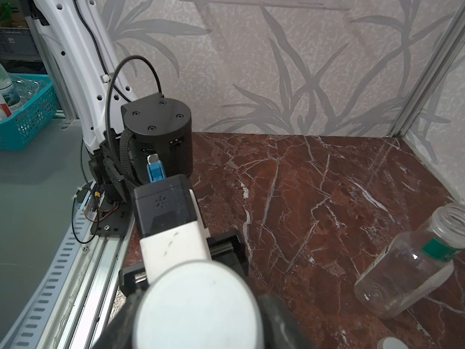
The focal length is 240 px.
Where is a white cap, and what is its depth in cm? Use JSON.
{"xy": [198, 336], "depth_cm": 7.0}
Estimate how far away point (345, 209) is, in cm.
52.3
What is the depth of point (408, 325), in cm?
37.1
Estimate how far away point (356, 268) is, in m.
0.43
